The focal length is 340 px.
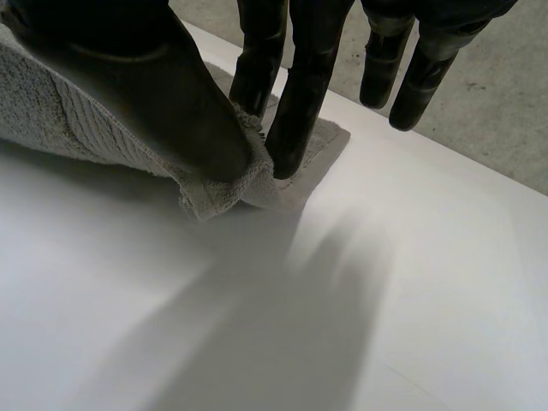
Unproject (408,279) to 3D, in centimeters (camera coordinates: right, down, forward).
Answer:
(11.2, 6.3, 27.4)

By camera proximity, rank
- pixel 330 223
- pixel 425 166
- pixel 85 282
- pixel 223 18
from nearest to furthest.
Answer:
pixel 85 282, pixel 330 223, pixel 425 166, pixel 223 18

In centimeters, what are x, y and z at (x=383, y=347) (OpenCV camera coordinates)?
(7.4, 9.5, 22.0)

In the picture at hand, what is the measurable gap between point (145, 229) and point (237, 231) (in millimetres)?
68

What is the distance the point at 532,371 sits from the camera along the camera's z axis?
9.47 inches

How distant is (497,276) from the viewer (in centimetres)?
31.0

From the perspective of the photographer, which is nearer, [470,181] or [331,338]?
[331,338]

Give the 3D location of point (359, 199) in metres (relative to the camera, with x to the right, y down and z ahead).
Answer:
(0.091, -0.003, 0.350)

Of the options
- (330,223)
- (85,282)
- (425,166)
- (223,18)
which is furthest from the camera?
(223,18)

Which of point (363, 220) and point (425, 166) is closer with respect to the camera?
point (363, 220)

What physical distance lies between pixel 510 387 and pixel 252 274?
190 mm

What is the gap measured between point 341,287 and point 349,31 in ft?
1.77

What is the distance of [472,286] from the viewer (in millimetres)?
290

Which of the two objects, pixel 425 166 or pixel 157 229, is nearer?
pixel 157 229

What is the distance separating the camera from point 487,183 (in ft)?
1.65

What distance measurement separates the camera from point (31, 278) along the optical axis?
18.5 centimetres

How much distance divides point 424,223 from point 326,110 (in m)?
0.28

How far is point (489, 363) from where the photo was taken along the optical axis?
0.23 m

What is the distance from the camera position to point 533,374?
23.9cm

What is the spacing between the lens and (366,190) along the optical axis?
0.37 m

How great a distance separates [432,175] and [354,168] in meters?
0.13

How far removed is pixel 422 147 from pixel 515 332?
0.35 metres

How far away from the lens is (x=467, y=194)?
444 mm
